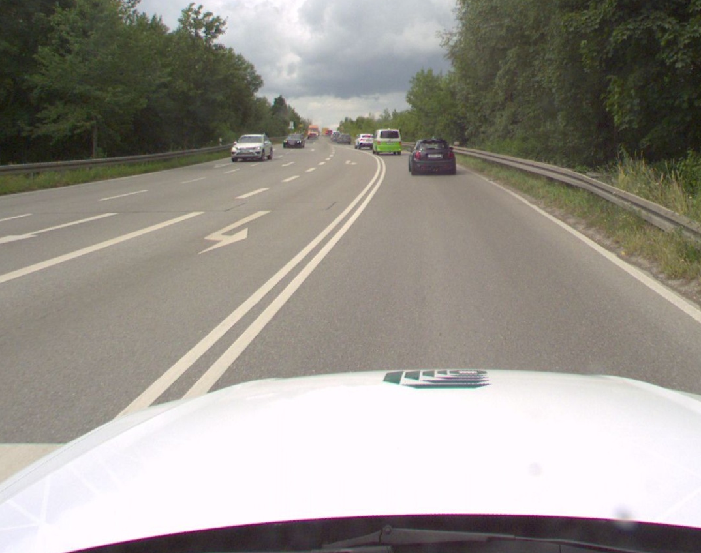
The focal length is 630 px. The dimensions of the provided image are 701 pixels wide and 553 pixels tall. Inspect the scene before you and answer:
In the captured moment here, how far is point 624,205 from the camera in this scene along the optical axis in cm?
887

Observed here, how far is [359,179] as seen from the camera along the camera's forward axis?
23361 mm

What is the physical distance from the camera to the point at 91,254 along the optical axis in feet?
30.0

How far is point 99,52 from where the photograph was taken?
97.5 feet

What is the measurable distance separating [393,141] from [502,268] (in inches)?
1559

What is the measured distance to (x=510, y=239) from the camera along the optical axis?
9.11m

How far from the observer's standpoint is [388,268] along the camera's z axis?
7418mm

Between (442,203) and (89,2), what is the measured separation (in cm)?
2463

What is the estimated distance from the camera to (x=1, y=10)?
3368 cm

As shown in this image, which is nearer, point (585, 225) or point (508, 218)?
point (585, 225)

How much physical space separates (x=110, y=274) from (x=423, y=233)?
4413 mm

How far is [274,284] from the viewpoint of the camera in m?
6.88

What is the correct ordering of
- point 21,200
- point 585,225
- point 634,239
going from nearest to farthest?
point 634,239 < point 585,225 < point 21,200

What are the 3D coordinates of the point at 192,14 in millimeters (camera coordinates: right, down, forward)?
(-12085, -19728, 47394)

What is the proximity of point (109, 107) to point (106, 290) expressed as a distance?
86.6ft

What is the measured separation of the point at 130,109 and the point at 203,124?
18.8m

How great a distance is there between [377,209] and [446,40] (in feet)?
49.9

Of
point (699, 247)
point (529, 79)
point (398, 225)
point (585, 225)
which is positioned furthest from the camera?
point (529, 79)

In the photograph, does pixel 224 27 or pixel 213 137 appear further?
pixel 213 137

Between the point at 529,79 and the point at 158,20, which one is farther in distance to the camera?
the point at 158,20

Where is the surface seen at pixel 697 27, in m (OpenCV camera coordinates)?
(6.76, -4.65, 10.92)

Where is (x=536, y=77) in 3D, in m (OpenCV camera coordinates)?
(6.40, -6.59, 20.25)

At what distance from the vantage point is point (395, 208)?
13530mm
